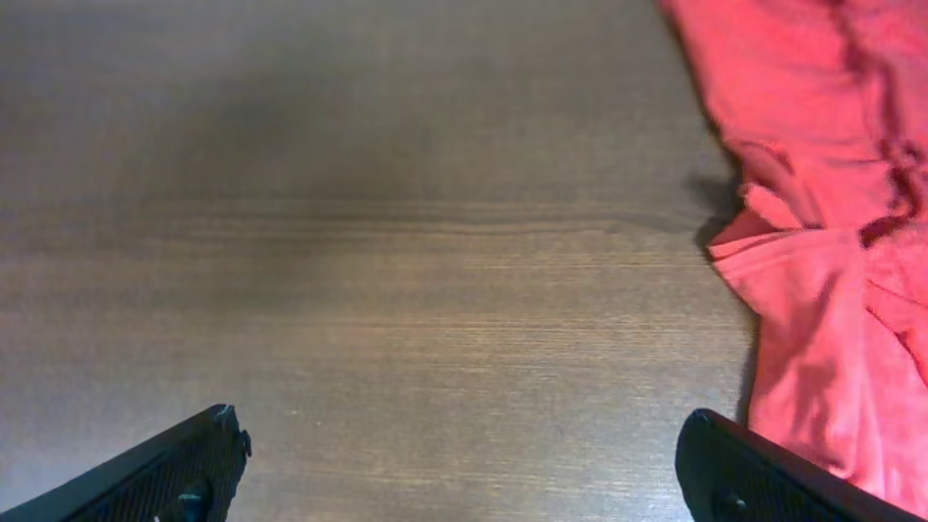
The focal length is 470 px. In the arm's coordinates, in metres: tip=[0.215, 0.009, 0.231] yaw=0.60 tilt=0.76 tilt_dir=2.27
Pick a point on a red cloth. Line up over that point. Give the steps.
Red cloth: pixel (809, 65)
Spot straight below the gripper: (491, 424)
Gap right in the picture ~ 0.260 m
Gap up in the picture ~ 0.274 m
Picture right, in the arm's axes = (cos(yaw), sin(yaw)) = (cos(0.60), sin(0.60)) = (0.825, 0.565)
Picture up, in the arm's axes = (-sin(yaw), cos(yaw)) = (-0.565, 0.825)
Move = gap right * picture right + gap up * picture up = 0.260 * (0.825, 0.565) + 0.274 * (-0.565, 0.825) = (0.060, 0.373) m
Target = tip + move = (0.215, 0.009) + (0.060, 0.373) = (0.275, 0.382) m
Length of the move = sqrt(0.060**2 + 0.373**2) = 0.378 m
Lined up before moving (within 0.02 m)? 0.378 >= 0.02, so no
